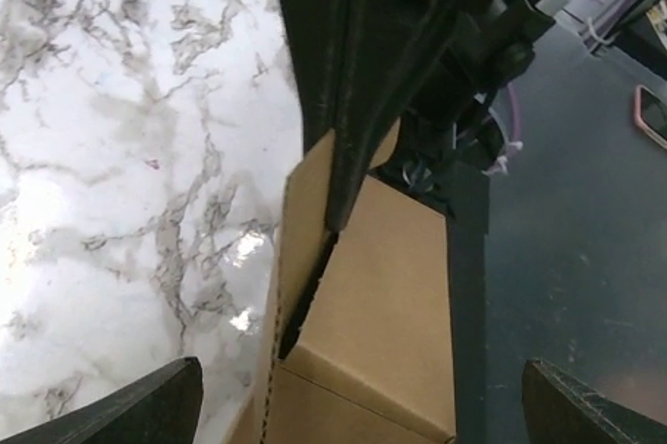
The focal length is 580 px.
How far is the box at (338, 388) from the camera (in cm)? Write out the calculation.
Real span ≈ 5.1 cm
Endpoints: (262, 363), (455, 427)
Apparent span = √((455 - 262)² + (427 - 363)²) = 203 px
Distance from the camera = focal length × real span / apparent span = 580 × 5.1 / 203 = 14.6 cm
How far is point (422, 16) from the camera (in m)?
0.132
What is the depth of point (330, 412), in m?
0.140
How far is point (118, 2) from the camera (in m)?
0.397
